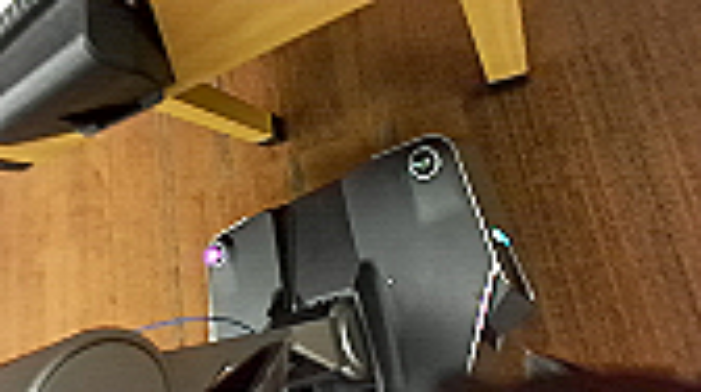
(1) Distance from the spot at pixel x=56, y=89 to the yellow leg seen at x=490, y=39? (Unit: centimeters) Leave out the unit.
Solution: 60.7
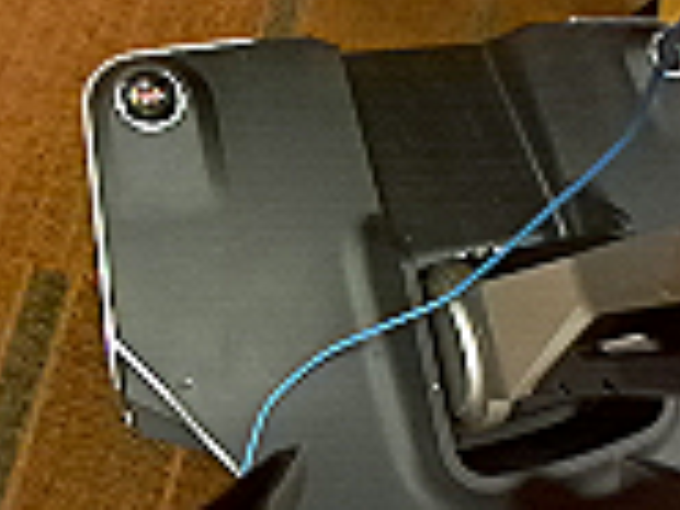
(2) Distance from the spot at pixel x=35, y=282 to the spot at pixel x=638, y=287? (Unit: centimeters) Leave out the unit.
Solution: 67.0
